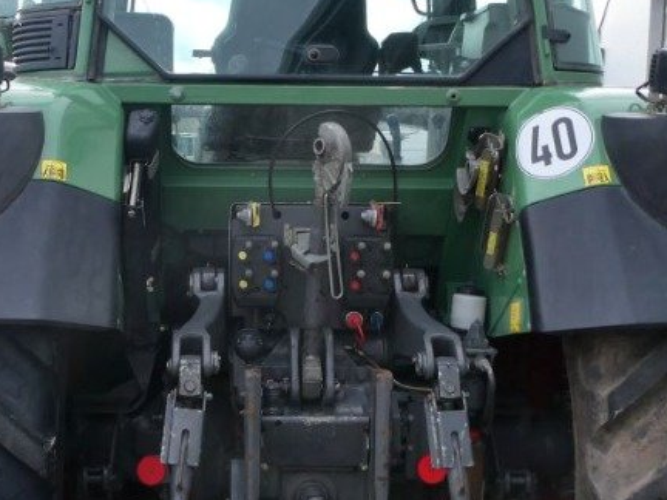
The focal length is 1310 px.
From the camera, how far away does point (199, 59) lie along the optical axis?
3.48m

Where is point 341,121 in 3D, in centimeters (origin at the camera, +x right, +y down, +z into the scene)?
(2, -34, 348)

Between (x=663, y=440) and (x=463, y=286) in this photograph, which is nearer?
(x=663, y=440)

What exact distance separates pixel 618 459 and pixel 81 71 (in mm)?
1691

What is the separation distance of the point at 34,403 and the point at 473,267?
1.24 meters

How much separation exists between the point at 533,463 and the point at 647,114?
1.01 m

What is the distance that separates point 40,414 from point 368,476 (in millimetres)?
776

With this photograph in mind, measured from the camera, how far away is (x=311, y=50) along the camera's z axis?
11.4 feet

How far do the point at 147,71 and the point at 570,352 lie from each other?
1331mm

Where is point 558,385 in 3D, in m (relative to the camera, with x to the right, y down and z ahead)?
(0.59, 0.36, 3.54)

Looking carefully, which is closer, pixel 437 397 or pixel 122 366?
pixel 437 397

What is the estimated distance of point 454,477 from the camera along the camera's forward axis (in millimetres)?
2945

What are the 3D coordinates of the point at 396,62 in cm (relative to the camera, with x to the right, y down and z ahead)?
(17, -51, 355)

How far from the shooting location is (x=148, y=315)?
343 centimetres

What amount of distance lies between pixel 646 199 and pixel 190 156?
122 centimetres

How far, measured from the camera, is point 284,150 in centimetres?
350

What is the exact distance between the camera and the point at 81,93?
10.6 feet

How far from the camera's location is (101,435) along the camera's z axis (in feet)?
11.2

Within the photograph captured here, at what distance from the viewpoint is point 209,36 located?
3493mm

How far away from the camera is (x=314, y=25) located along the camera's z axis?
3.50 meters

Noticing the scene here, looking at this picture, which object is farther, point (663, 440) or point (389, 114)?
point (389, 114)
